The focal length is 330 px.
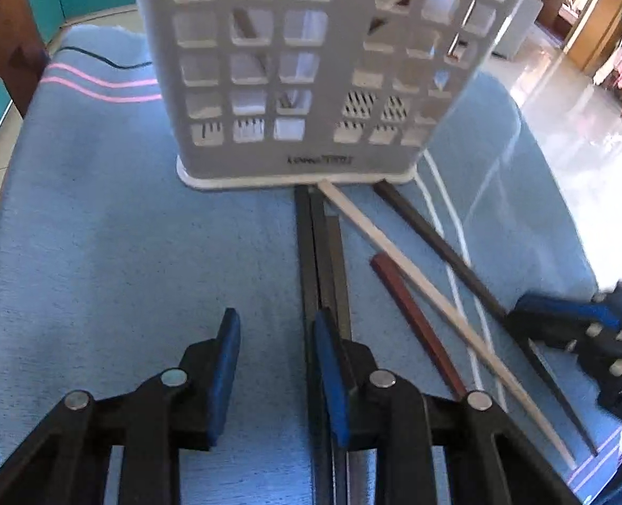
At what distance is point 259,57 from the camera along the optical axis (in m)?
0.099

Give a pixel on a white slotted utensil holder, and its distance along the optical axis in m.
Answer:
(311,51), 0.096 m

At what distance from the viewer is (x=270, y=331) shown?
0.119 meters

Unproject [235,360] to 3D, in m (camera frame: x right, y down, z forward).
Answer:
(-0.024, 0.036, 0.100)

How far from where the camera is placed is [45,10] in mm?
593

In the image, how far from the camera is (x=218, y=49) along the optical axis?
8.8 centimetres

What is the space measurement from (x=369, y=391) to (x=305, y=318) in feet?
0.171

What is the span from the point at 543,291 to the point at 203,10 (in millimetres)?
208

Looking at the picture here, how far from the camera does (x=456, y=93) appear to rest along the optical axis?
0.400 ft

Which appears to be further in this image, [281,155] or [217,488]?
[281,155]

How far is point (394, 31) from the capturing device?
0.299 ft

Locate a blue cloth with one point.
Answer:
(105, 267)

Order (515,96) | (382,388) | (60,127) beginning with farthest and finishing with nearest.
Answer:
(515,96) → (60,127) → (382,388)

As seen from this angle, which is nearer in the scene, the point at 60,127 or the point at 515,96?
the point at 60,127

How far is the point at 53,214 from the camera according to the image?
0.370ft

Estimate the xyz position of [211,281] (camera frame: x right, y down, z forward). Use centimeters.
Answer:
(-3.8, 1.1, 12.1)

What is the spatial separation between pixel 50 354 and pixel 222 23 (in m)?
0.134

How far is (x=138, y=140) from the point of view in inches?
5.53

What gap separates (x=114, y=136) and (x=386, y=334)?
162 millimetres
